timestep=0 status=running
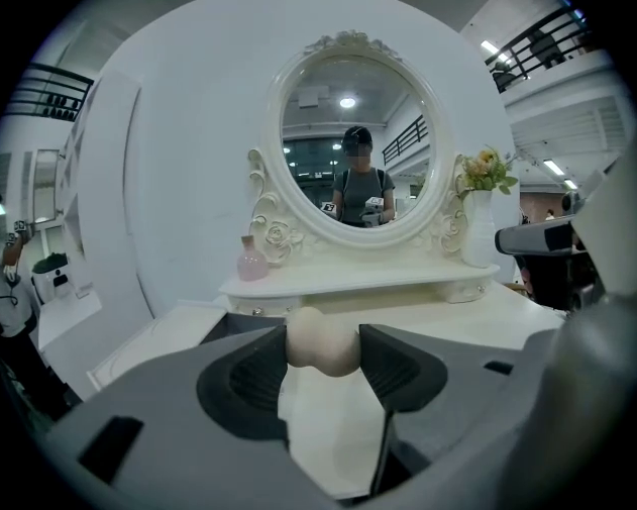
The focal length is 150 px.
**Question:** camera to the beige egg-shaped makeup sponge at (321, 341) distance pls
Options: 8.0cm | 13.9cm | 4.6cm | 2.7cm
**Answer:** 8.0cm

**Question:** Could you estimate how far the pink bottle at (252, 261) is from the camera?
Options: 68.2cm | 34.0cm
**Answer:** 34.0cm

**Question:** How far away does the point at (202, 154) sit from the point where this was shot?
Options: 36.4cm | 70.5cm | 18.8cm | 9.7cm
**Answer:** 36.4cm

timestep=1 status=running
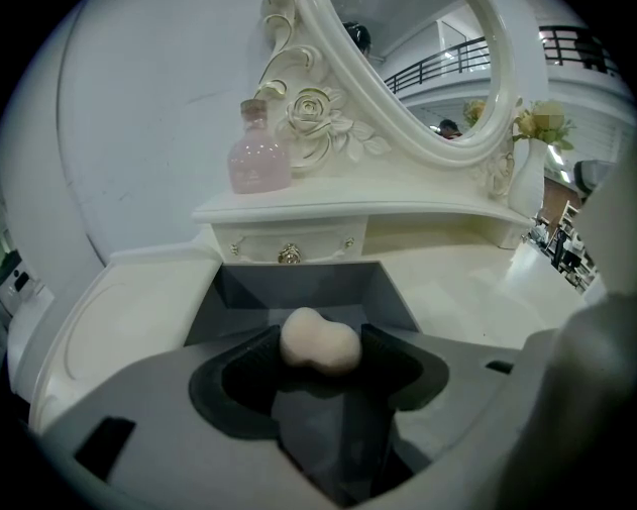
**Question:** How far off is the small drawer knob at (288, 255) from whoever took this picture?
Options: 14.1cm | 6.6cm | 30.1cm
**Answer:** 14.1cm

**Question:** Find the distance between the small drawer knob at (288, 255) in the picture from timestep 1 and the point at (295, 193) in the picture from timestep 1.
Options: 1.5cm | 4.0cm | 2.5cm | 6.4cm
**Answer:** 6.4cm

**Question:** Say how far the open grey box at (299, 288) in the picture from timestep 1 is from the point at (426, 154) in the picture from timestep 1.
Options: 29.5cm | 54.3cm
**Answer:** 29.5cm

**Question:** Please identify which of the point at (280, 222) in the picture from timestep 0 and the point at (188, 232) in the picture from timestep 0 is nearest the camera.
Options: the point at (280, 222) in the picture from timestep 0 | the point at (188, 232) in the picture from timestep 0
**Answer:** the point at (280, 222) in the picture from timestep 0

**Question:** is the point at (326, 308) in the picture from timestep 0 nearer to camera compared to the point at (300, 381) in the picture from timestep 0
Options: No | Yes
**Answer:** No

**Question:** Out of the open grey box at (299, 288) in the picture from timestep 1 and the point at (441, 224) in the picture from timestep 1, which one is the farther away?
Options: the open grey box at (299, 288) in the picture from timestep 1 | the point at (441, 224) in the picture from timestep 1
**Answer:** the point at (441, 224) in the picture from timestep 1

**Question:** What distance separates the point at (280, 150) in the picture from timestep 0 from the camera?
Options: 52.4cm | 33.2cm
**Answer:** 33.2cm

